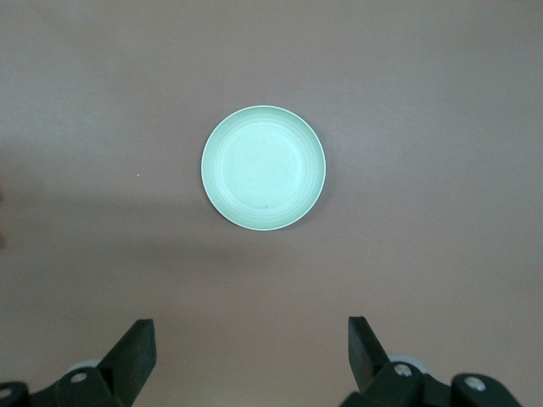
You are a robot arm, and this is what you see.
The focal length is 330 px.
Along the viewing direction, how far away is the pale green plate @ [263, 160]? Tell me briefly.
Somewhere near 61.4 cm.

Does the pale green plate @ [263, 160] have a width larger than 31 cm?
nope

